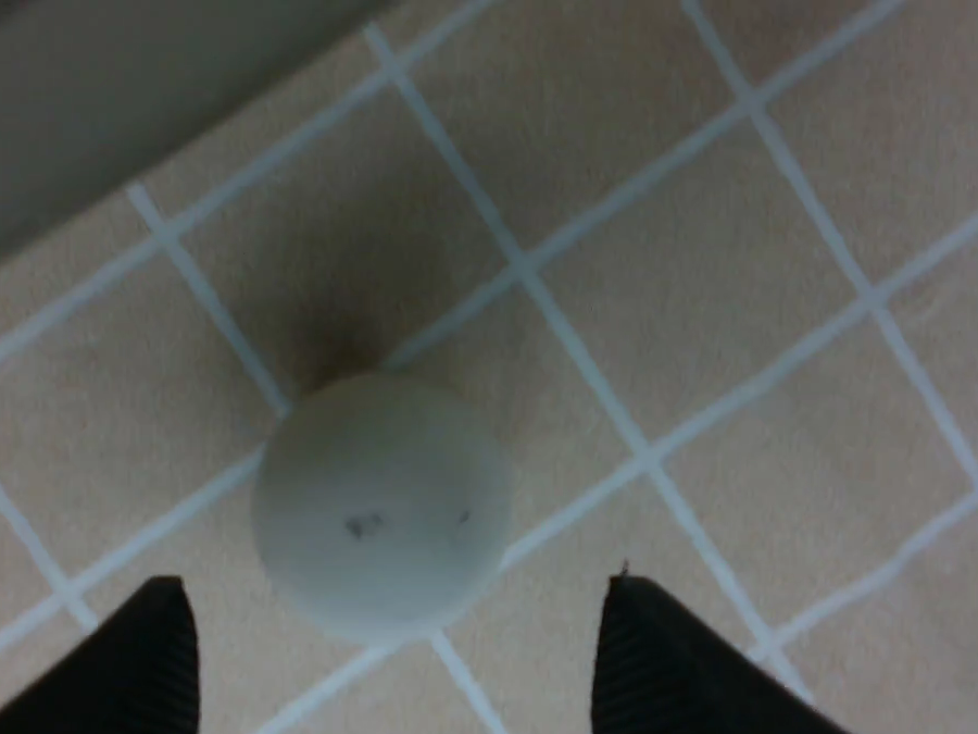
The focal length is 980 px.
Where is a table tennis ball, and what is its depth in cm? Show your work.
Location: (383, 485)
Opposite edges: (334, 635), (428, 386)
Size in the image = √((428 - 334)² + (635 - 386)²) = 266 px
Physical size ≈ 3.8 cm
Distance = focal length × physical size / size in the image = 980 × 3.8 / 266 = 14.0 cm
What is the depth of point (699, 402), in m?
0.17
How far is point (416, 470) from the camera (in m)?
0.13
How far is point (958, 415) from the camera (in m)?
0.17
